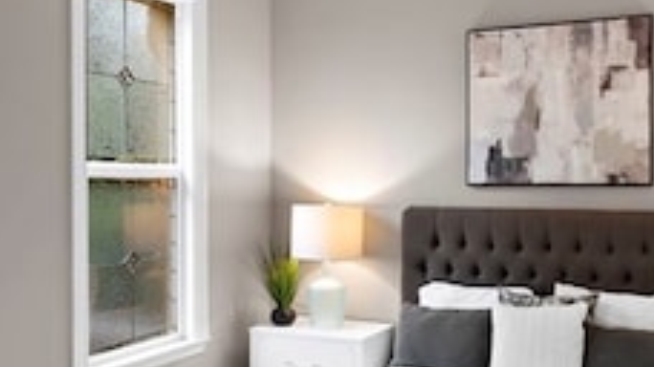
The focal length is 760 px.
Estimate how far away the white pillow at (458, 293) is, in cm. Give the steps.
Opposite edges: (416, 294), (498, 296)
True span ~ 37.1 cm
Apparent span = sqrt((498 - 416)**2 + (296 - 294)**2) = 82 px
Distance = focal length * true span / apparent span = 760 * 37.1 / 82 = 343.9 cm
